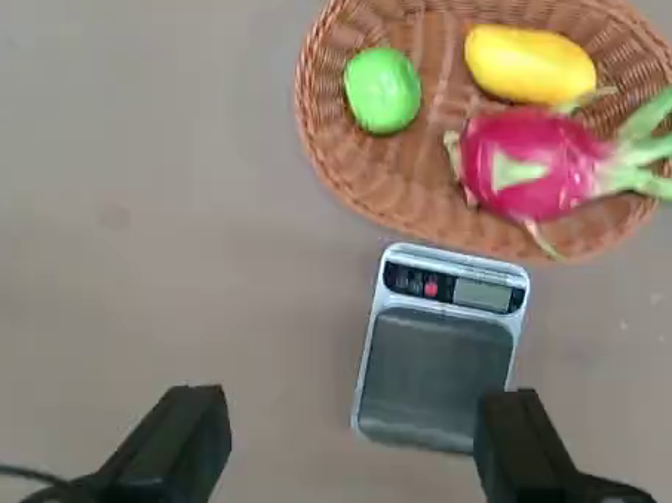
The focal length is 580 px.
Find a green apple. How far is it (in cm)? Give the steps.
Position in the image: (381, 80)
Edge pixels: (370, 50), (397, 131)
Span in the image = √((397 - 370)² + (131 - 50)²) = 85 px
Actual span ≈ 7.3 cm
Distance = focal length × actual span / span in the image = 580 × 7.3 / 85 = 49.8 cm
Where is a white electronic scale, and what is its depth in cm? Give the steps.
Position in the image: (447, 310)
Edge pixels: (366, 337), (512, 365)
Span in the image = √((512 - 366)² + (365 - 337)²) = 149 px
Actual span ≈ 14.5 cm
Distance = focal length × actual span / span in the image = 580 × 14.5 / 149 = 56.4 cm
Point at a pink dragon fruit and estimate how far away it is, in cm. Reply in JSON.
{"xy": [527, 162], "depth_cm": 44.4}
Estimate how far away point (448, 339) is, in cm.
56.4
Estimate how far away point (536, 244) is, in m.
0.518
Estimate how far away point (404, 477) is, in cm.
60.8
